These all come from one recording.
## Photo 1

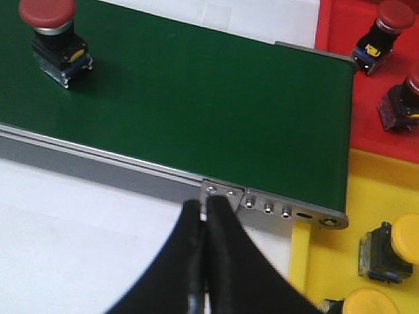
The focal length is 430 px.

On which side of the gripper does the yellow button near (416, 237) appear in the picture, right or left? right
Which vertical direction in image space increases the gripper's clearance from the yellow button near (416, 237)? up
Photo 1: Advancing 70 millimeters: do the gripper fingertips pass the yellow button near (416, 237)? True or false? False
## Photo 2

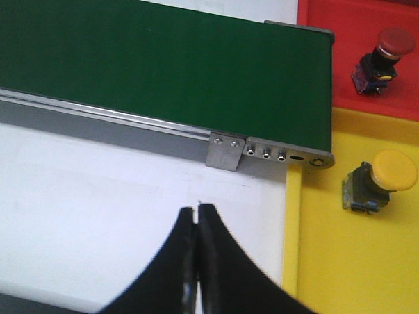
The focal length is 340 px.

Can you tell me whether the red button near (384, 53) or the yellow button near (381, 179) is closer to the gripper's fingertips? yellow button
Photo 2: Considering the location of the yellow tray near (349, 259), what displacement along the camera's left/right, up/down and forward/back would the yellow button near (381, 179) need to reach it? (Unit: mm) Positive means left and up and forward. +10, -80, +37
